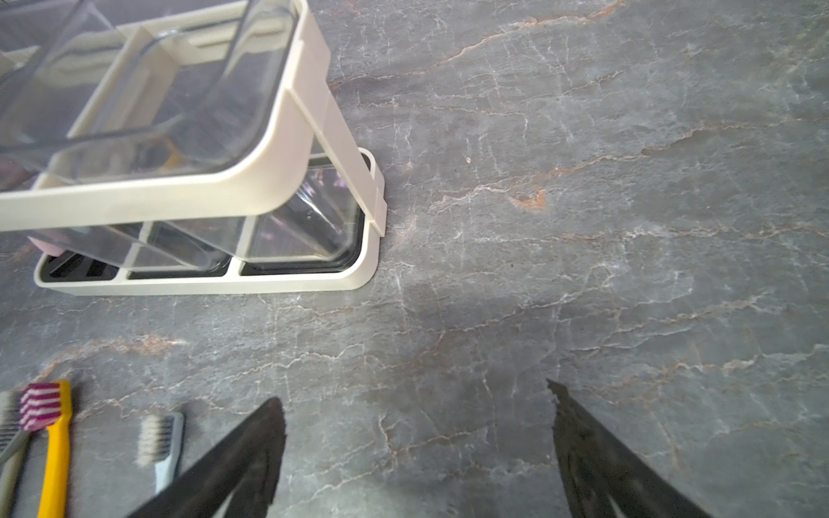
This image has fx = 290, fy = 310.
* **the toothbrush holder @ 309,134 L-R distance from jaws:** left 0.037 metres
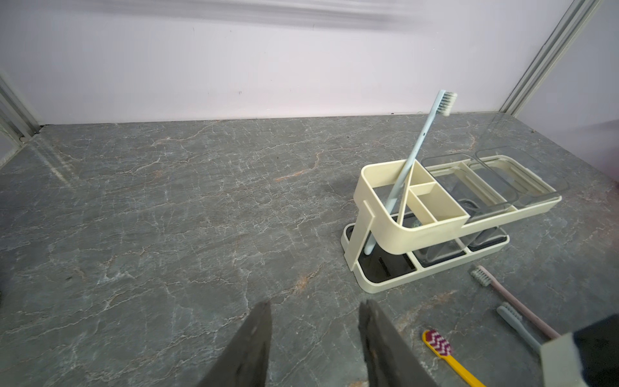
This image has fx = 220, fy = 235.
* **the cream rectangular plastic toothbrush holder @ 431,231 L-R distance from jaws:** right 0.100 metres
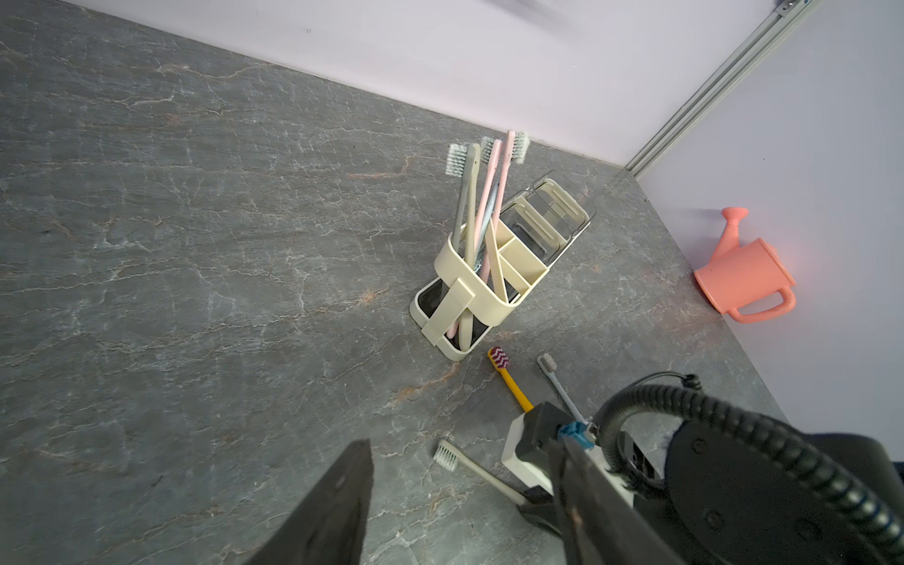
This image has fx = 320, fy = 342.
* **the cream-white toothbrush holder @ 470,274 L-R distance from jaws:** right 0.011 metres
